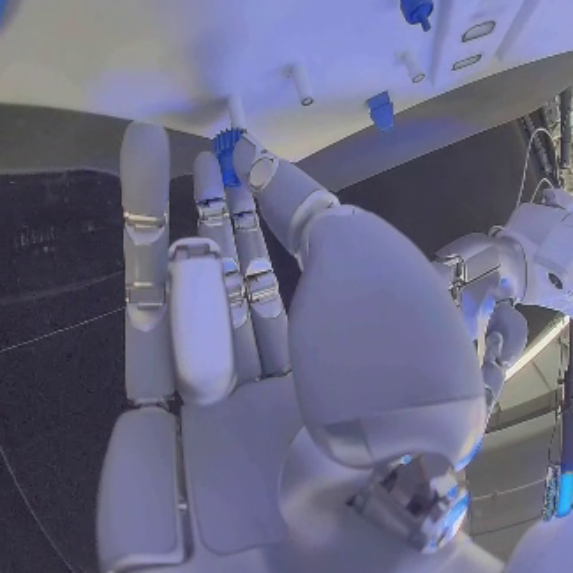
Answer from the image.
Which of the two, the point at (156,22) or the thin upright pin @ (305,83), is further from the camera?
The thin upright pin @ (305,83).

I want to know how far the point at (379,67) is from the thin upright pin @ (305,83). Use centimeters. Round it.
6 centimeters.

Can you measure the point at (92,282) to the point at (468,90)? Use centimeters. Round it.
75 centimeters.

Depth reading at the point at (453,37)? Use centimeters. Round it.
9 centimeters.

